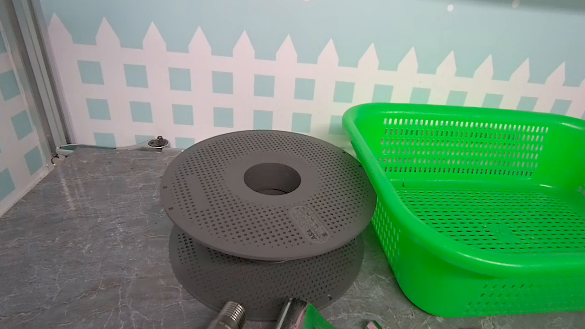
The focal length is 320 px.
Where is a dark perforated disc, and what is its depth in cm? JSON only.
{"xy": [222, 277], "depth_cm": 28.3}
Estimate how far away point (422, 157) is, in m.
0.447
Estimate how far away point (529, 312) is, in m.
0.275
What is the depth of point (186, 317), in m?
0.251
